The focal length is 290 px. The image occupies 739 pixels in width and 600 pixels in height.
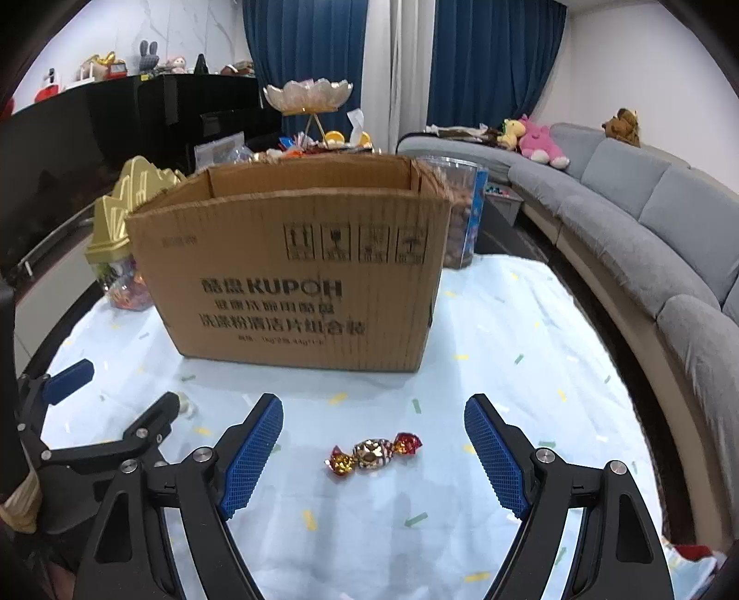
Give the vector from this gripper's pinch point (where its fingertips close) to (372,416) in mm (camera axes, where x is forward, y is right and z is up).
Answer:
(78, -2, -38)

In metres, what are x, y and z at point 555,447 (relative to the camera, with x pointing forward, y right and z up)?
(0.177, 0.146, -0.104)

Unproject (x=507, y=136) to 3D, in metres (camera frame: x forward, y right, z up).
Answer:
(1.845, 1.123, 1.526)

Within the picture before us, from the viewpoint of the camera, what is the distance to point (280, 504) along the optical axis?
15.0 centimetres

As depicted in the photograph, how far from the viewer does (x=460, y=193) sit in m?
0.313

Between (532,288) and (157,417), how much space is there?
40.9cm

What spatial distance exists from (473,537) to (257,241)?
22.9 centimetres

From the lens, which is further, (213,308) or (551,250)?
(551,250)

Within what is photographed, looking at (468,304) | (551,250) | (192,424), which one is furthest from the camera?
(551,250)

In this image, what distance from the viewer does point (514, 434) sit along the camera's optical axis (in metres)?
0.086

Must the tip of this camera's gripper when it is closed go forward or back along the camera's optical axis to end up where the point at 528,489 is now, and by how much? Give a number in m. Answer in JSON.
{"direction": "back", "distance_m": 0.067}

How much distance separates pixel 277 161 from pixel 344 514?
31.2 cm

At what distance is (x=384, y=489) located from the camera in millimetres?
162

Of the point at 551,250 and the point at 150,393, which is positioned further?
the point at 551,250

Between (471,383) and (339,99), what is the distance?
0.589m

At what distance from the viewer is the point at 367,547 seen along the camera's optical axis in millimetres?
131

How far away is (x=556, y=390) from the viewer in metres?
0.220

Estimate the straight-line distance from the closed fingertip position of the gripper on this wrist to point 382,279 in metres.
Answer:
0.075

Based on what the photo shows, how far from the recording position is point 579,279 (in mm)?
1071

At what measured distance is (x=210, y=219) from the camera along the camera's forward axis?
14.5 centimetres

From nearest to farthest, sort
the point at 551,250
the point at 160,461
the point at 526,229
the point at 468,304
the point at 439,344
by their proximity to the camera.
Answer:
1. the point at 160,461
2. the point at 439,344
3. the point at 468,304
4. the point at 551,250
5. the point at 526,229

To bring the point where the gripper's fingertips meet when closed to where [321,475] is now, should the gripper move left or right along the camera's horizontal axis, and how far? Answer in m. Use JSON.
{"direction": "left", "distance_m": 0.036}

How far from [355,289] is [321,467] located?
0.123 m

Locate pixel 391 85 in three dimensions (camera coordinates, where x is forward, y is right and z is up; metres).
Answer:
(1.835, 0.151, 1.994)

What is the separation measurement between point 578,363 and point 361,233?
0.260 m

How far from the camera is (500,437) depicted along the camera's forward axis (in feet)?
0.281

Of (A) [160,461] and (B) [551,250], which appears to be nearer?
(A) [160,461]
